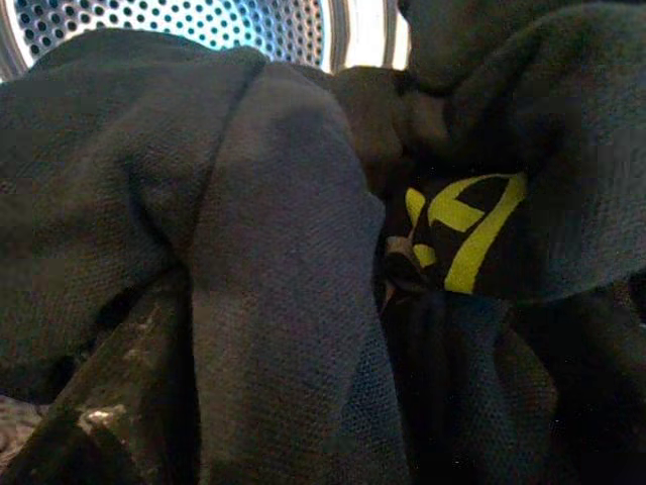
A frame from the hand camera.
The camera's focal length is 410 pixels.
[request] Depth to the spot at pixel [501, 354], please. (in centimetres) Leave out the unit.
[reply] 7.2
[request] What's the camera depth reading for the dark garment located at [272, 262] (centimetres)? Leave out the unit.
[reply] 6.1
[request] what's the real distance the dark garment located at [272, 262] to the spot at pixel [295, 234]
(in centimetres) Leave out the unit.
[reply] 0.5
[request] what is distance of the spot at pixel [559, 440] to the camera
(in centimetres) Leave out the unit.
[reply] 6.7
[request] I want to know how far the spot at pixel [409, 319] is from the spot at pixel [144, 235]. (in centimetres) Leave out the unit.
[reply] 5.2
[request] In this picture, how far from the camera is the spot at pixel [248, 215] (centimetres)? Leave out the unit.
[reply] 6.3
[request] Determine whether the spot at pixel [144, 235] is located at a distance greater than 10 centimetres from the camera. Answer yes or no.
[reply] no
